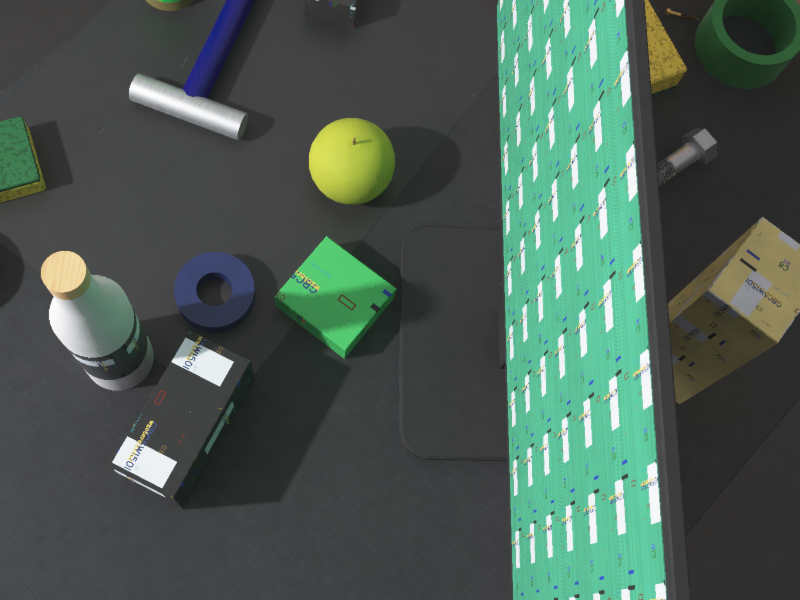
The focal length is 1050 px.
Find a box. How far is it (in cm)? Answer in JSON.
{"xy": [335, 297], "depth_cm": 93.9}
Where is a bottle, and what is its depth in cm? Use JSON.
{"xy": [96, 323], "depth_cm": 77.5}
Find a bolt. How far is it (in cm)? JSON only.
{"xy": [689, 153], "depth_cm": 102.1}
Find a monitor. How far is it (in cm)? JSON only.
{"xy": [559, 316], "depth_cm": 68.7}
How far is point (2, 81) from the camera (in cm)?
174.5
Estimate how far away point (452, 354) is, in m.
0.953
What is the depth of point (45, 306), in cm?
94.4
